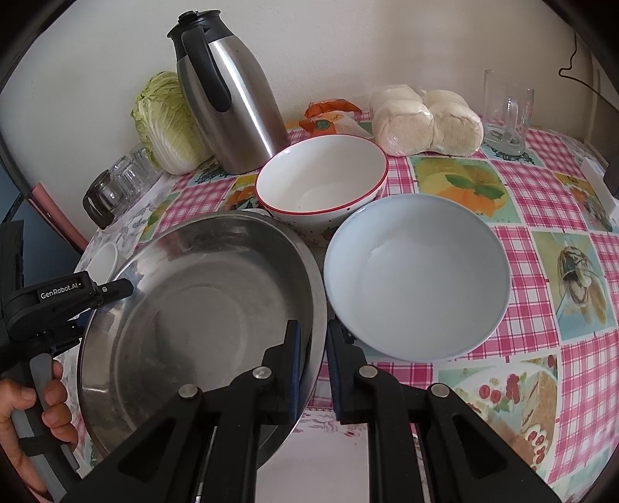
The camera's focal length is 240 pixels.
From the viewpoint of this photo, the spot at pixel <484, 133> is 10 in away.
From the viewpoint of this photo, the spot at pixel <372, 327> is 5 in away.
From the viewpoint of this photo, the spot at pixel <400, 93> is 9 in away.
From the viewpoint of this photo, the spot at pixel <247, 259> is 7 in away.
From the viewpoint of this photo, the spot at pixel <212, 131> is 11 in away.
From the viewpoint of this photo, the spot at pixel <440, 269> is 6 in away.
